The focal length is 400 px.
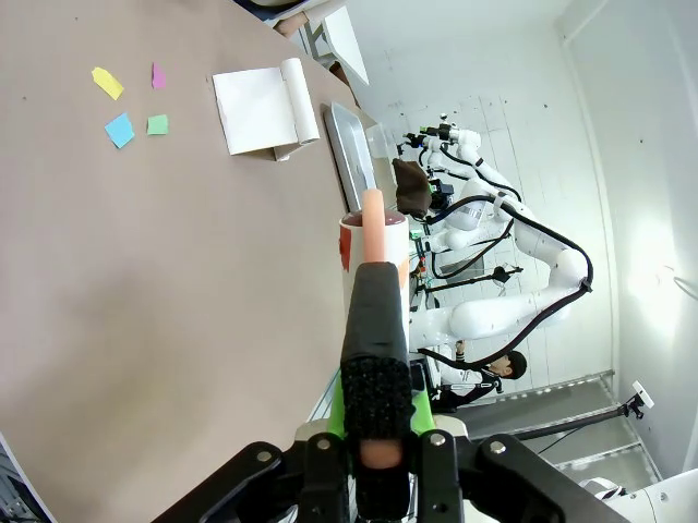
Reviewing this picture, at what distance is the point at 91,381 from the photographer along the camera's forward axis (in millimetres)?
204

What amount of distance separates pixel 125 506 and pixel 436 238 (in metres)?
2.222

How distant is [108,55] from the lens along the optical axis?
25.2 centimetres

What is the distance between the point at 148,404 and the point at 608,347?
468.7cm

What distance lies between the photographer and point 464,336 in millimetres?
1060

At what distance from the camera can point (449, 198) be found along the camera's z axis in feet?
3.845

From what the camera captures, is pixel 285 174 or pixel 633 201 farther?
pixel 633 201

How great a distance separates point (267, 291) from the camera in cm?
45.5

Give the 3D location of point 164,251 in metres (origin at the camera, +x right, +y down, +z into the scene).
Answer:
(-0.151, -0.013, 0.300)

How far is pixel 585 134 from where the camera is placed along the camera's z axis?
3.355 m

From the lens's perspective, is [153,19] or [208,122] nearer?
[153,19]

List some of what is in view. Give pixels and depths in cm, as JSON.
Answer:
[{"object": "roller", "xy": [395, 251], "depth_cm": 19.4}]

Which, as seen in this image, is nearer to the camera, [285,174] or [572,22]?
[285,174]

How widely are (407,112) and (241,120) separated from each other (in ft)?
12.500

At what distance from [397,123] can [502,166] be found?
1171 millimetres

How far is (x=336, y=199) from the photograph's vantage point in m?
0.802

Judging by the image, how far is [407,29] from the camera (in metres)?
3.395

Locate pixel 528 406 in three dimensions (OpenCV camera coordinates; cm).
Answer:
(201.7, 157.3, 395.1)
